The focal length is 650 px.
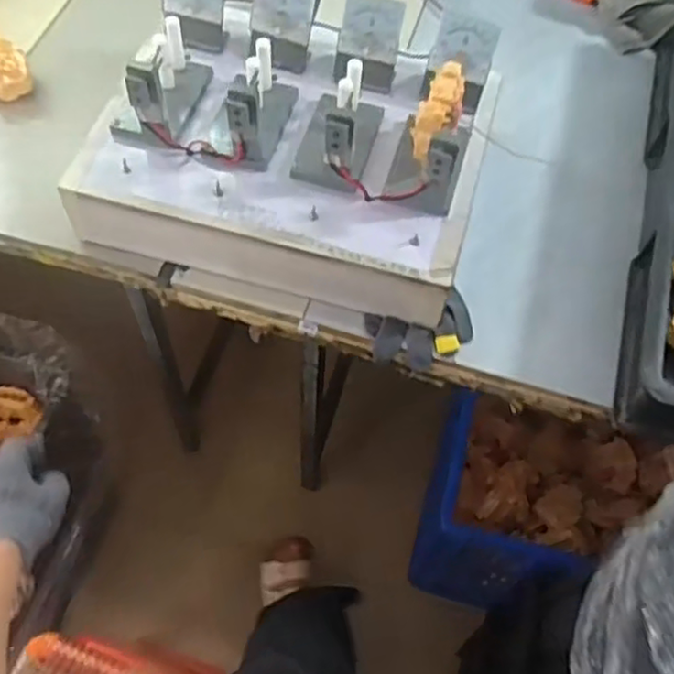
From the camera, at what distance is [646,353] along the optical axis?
0.599 metres

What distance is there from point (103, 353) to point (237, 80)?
0.789 metres

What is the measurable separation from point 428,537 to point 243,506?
1.419 ft

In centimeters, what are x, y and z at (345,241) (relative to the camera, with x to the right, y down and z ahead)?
(0.8, -8.5, 65.2)

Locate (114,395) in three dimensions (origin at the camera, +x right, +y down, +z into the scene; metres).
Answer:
(-0.478, 0.135, 1.384)

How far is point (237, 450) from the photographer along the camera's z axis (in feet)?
4.683

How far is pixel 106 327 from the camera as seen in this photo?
135.4cm

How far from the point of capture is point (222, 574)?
1.321 meters

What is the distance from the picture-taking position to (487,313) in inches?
27.88

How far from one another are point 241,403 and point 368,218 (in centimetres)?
82.6

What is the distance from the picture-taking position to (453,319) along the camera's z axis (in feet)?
2.259

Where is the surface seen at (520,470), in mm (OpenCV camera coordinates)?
(319, 239, 1110)

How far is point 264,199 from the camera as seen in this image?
676 mm

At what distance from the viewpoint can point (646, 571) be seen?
0.443 metres

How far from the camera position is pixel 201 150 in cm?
70.3

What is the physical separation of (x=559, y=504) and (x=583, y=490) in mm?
62
